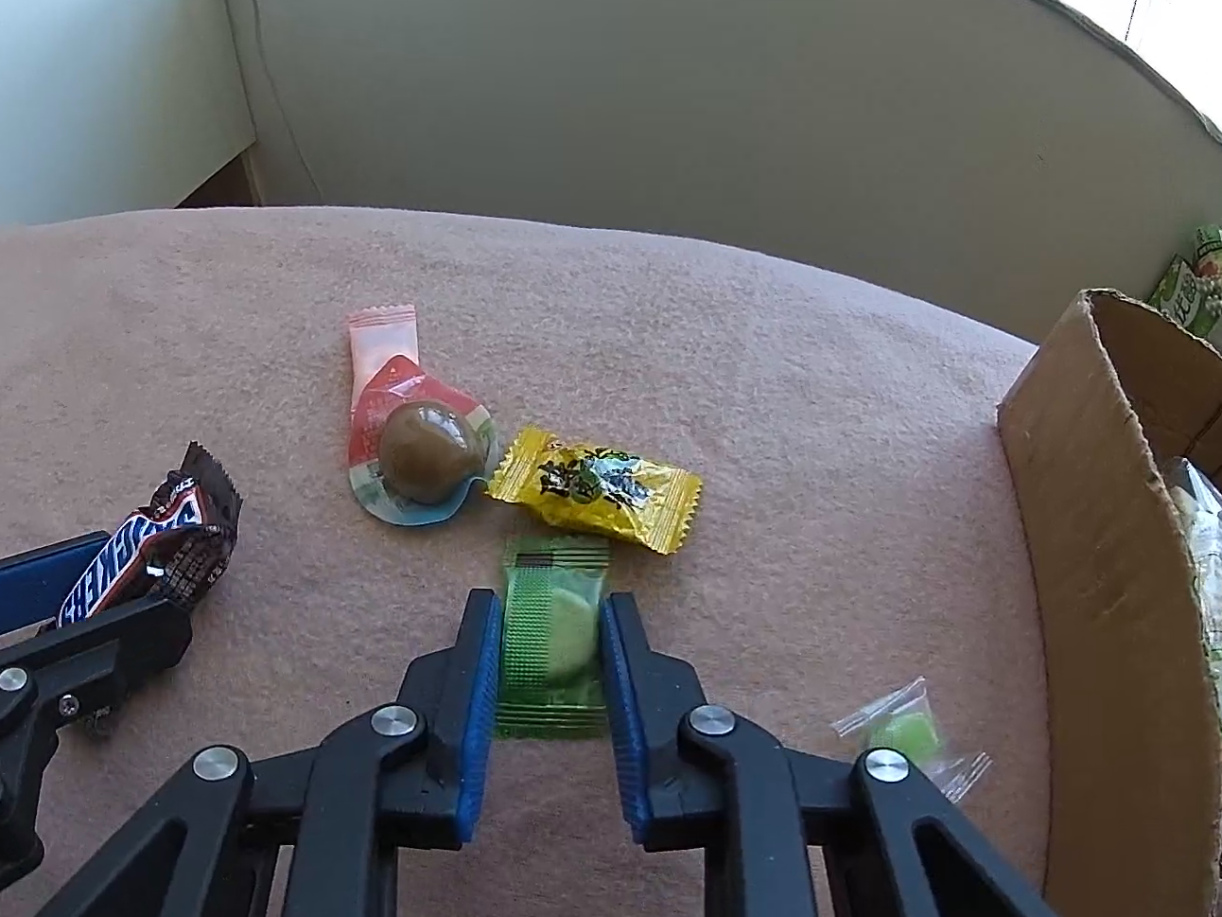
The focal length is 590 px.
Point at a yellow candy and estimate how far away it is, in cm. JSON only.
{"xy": [579, 485], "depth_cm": 13.6}
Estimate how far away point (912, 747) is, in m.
0.093
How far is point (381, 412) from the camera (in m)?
0.144
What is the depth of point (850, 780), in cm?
6.6
